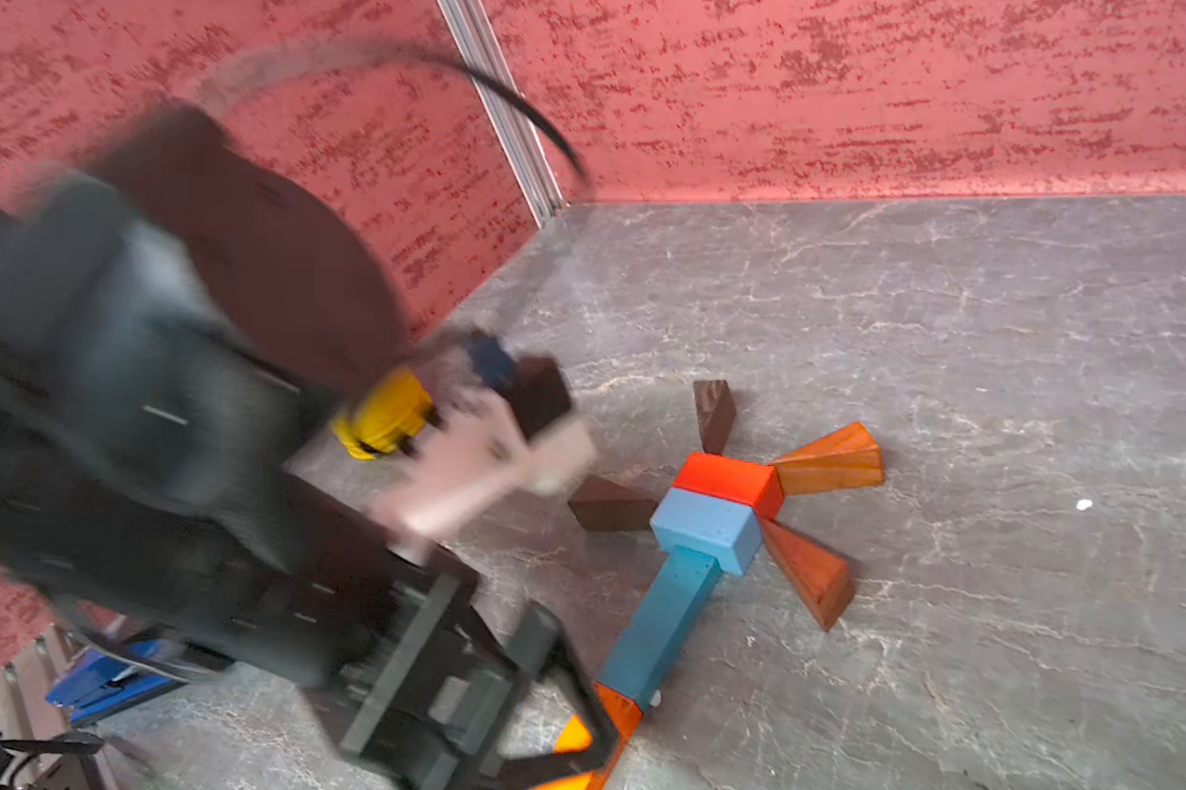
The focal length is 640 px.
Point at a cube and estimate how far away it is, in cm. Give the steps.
Location: (721, 510)
Endpoints: (656, 510), (758, 548)
Span in the image = √((758 − 656)² + (548 − 510)²) = 109 px
Real span ≈ 6.5 cm
Depth = focal length × real span ÷ span in the image = 640 × 6.5 ÷ 109 = 38.2 cm
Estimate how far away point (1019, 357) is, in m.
0.406
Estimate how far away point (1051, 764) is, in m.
0.261
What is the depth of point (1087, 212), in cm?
47.1
